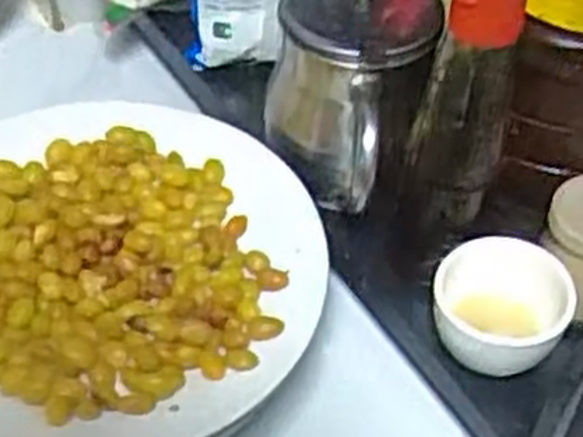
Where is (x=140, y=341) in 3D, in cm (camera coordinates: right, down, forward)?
(-7.5, 6.1, 50.5)

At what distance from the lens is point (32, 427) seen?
47.1cm

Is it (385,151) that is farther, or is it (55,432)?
(385,151)

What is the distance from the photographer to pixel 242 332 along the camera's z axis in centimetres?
50.7

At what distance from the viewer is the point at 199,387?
491mm

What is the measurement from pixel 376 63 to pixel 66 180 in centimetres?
18.1

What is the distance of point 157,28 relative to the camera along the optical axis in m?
0.738

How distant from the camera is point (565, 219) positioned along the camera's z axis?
0.549 meters

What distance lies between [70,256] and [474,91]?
223 millimetres

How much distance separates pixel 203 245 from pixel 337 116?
101 mm

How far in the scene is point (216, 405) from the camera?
1.573 feet

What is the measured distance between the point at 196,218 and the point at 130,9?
0.220 meters

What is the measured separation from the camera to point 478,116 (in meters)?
0.541

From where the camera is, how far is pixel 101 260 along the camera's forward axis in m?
0.533

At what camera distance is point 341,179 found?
599 mm

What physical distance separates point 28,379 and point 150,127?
0.573 feet

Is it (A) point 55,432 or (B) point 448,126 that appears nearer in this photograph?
(A) point 55,432

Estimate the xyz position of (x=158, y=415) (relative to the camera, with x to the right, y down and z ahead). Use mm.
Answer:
(-63, 93, 479)

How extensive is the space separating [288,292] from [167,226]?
78 millimetres

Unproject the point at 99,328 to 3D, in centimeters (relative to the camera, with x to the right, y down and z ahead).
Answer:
(-9.6, 5.6, 51.2)
